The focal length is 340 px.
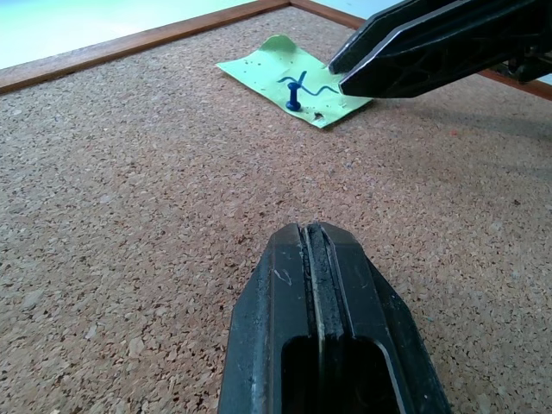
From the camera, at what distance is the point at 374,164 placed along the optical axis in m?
0.149

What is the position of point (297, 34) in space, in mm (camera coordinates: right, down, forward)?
(16, -127, 243)

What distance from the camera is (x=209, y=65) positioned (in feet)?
0.646

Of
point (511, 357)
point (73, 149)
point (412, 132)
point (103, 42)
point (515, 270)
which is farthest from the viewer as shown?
point (103, 42)

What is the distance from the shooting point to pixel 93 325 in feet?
0.296

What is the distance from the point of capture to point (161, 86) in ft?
0.575

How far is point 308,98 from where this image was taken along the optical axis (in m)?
0.180

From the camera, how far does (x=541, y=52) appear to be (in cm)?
11.8

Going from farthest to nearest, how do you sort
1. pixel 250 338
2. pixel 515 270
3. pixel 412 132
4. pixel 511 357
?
1. pixel 412 132
2. pixel 515 270
3. pixel 511 357
4. pixel 250 338

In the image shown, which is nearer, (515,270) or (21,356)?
(21,356)

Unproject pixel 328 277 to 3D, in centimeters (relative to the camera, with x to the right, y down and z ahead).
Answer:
(1.1, 1.4, 7.1)

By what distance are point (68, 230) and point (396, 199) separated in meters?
0.119

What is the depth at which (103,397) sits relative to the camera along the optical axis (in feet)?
0.259

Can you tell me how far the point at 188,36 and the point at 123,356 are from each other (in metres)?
0.204

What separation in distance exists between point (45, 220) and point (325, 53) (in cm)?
19.0

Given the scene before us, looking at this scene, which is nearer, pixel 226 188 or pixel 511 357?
pixel 511 357

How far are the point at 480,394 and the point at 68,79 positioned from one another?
0.213 m

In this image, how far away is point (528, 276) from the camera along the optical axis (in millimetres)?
115

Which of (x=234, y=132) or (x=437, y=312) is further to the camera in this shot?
(x=234, y=132)

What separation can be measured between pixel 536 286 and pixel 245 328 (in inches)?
4.08

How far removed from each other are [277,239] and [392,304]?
0.036 meters

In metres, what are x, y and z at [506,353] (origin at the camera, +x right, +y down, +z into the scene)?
(0.066, 0.041, 0.096)

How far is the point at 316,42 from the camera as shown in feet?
0.773
